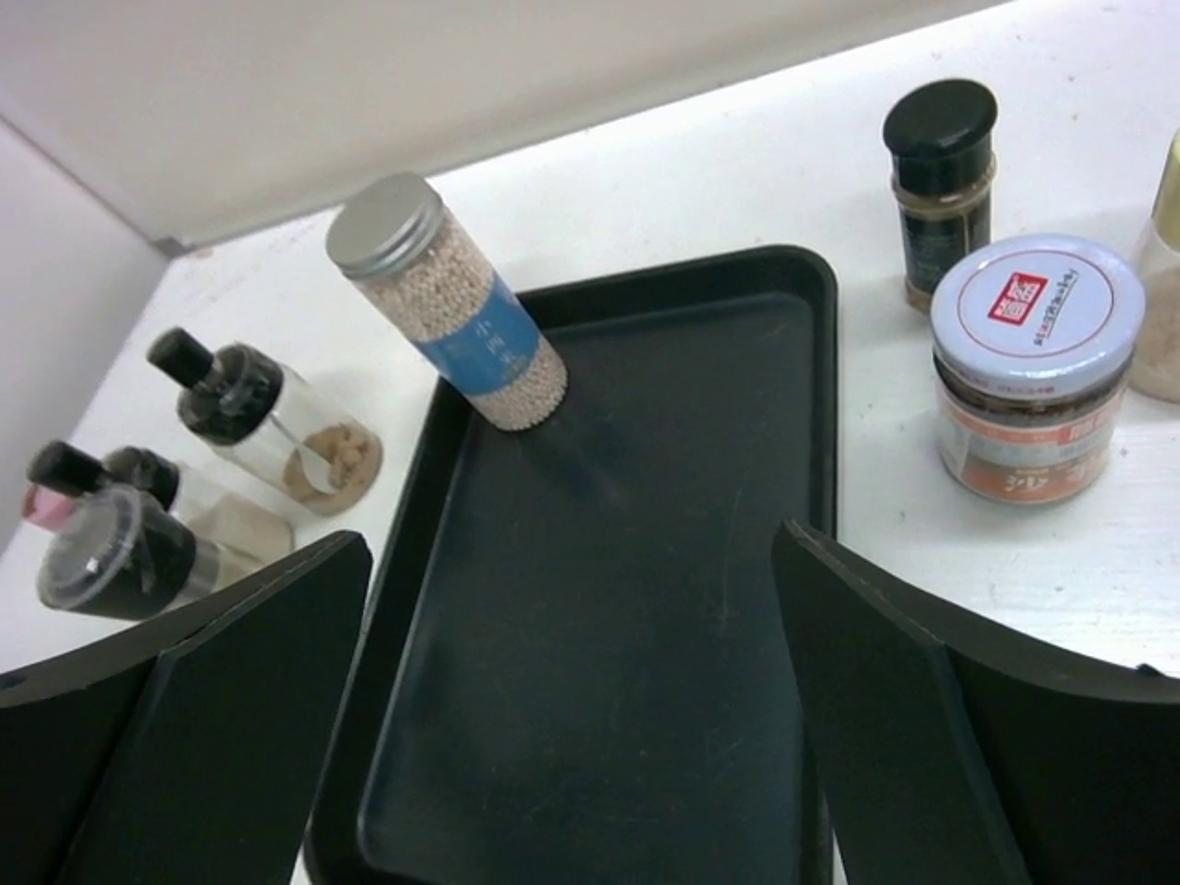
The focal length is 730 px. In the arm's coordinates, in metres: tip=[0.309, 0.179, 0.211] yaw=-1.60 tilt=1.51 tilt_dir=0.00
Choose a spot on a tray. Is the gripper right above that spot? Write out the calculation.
Tray: pixel (572, 710)
Going straight down, the gripper lands at: (787, 748)
Offset right in the image: about -0.095 m
Offset up in the image: about 0.027 m
Image right, in the arm's axes = (cos(yaw), sin(yaw)) = (cos(-1.60), sin(-1.60)) = (-0.029, -1.000)
Image up, in the arm's axes = (-sin(yaw), cos(yaw)) = (1.000, -0.029)
Move = offset right * image right + offset up * image up = -0.095 * (-0.029, -1.000) + 0.027 * (1.000, -0.029) = (0.030, 0.094) m
Target = tip + move = (0.309, 0.179) + (0.030, 0.094) = (0.339, 0.273) m
Distance to move = sqrt(0.030^2 + 0.094^2) = 0.099 m
Lined up (within 0.02 m)? 0.099 >= 0.02, so no
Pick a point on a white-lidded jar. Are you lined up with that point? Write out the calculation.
White-lidded jar: pixel (1038, 314)
Going straight down, the gripper lands at: (787, 748)
Offset right in the image: about 0.122 m
Offset up in the image: about 0.101 m
Image right, in the arm's axes = (cos(yaw), sin(yaw)) = (cos(-1.60), sin(-1.60)) = (-0.029, -1.000)
Image up, in the arm's axes = (-sin(yaw), cos(yaw)) = (1.000, -0.029)
Move = offset right * image right + offset up * image up = 0.122 * (-0.029, -1.000) + 0.101 * (1.000, -0.029) = (0.097, -0.125) m
Target = tip + move = (0.309, 0.179) + (0.097, -0.125) = (0.406, 0.054) m
Distance to move = sqrt(0.097^2 + (-0.125)^2) = 0.158 m
Lined up (within 0.02 m)? 0.158 >= 0.02, so no
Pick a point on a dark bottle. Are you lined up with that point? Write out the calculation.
Dark bottle: pixel (935, 133)
Going straight down, the gripper lands at: (787, 748)
Offset right in the image: about 0.115 m
Offset up in the image: about 0.191 m
Image right, in the arm's axes = (cos(yaw), sin(yaw)) = (cos(-1.60), sin(-1.60)) = (-0.029, -1.000)
Image up, in the arm's axes = (-sin(yaw), cos(yaw)) = (1.000, -0.029)
Move = offset right * image right + offset up * image up = 0.115 * (-0.029, -1.000) + 0.191 * (1.000, -0.029) = (0.188, -0.121) m
Target = tip + move = (0.309, 0.179) + (0.188, -0.121) = (0.497, 0.058) m
Distance to move = sqrt(0.188^2 + (-0.121)^2) = 0.224 m
Lined up (within 0.02 m)? 0.224 >= 0.02, so no
